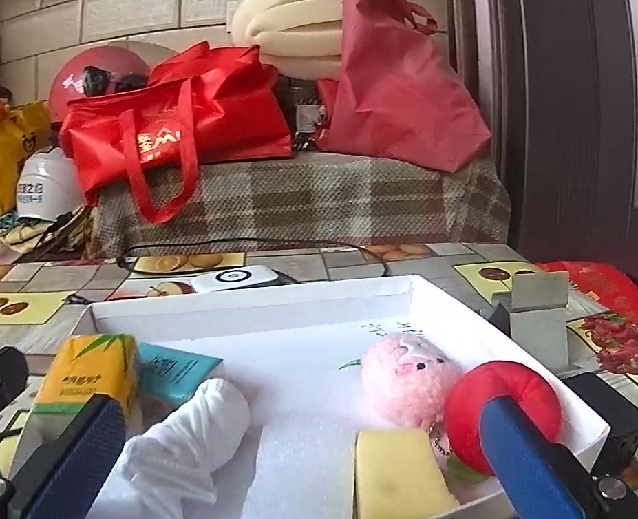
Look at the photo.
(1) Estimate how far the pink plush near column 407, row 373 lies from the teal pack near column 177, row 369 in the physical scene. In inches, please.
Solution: Around 5.6 inches, point to point.
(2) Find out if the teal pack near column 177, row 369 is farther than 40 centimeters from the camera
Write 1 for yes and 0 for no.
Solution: 0
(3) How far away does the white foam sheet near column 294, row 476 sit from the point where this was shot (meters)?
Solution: Somewhere near 0.184 meters.
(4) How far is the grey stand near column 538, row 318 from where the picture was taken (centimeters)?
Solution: Maybe 30.1 centimeters.
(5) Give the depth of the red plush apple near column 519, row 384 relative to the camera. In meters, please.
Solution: It's about 0.208 meters away.
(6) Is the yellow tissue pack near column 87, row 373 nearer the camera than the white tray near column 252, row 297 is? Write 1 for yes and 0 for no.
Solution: 1
